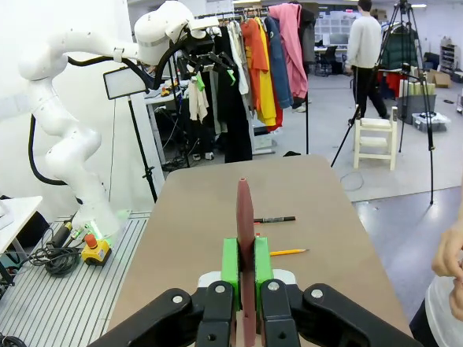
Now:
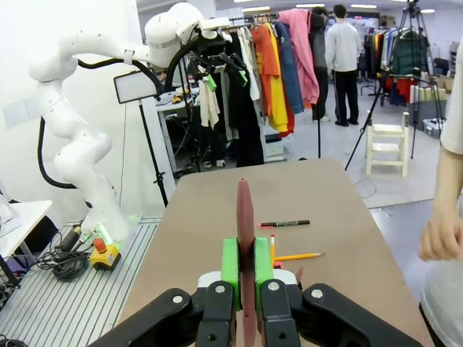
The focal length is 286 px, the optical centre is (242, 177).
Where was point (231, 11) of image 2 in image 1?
[222, 3]
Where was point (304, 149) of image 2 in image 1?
[292, 142]
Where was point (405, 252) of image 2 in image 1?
[392, 245]
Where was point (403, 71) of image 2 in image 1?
[393, 66]
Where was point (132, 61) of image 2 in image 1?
[122, 59]
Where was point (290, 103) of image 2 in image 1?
[278, 97]
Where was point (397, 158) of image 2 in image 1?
[385, 152]
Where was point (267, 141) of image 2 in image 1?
[255, 133]
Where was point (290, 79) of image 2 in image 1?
[279, 74]
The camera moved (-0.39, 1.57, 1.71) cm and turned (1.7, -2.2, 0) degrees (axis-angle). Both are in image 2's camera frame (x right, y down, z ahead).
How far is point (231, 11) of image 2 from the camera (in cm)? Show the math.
Match in image 1: (222, 3)
Lens distortion: too large to triangulate
Depth ≈ 589.7 cm
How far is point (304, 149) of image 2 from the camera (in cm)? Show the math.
Match in image 1: (292, 142)
Lens distortion: small
With the camera's turn undone = (292, 142) rotated by (-1.7, 2.2, 0) degrees = (303, 150)
Shift in x = 303 - 304 = -1 px, too small to triangulate
Depth ≈ 340.1 cm
